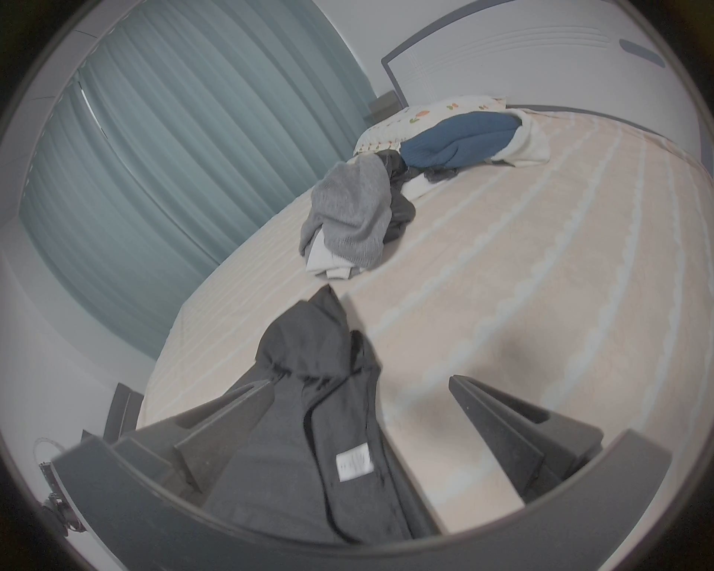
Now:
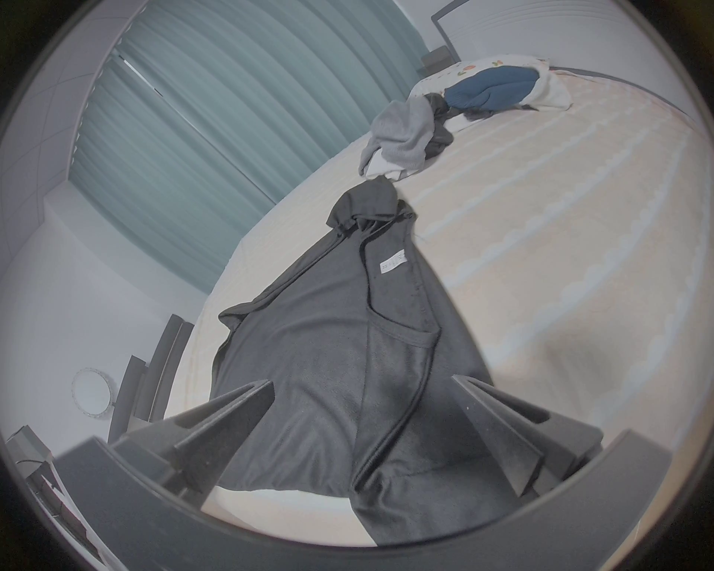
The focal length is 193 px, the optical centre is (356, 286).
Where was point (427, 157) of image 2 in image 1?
[385, 246]
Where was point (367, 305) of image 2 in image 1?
[328, 517]
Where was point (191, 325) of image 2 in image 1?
[139, 395]
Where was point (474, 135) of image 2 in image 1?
[443, 208]
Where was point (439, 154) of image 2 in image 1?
[400, 237]
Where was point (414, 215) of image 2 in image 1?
[377, 368]
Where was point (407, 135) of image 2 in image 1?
[358, 217]
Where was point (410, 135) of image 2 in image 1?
[361, 217]
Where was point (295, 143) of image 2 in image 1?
[238, 196]
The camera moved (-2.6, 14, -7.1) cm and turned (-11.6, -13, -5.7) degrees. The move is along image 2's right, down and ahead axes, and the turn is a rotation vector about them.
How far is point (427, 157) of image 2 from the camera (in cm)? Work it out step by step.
In image 1: (385, 246)
Lens distortion: too large to triangulate
Estimated depth ≈ 32.5 cm
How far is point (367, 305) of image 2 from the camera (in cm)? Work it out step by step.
In image 1: (328, 517)
Lens distortion: too large to triangulate
Estimated depth ≈ 20.4 cm
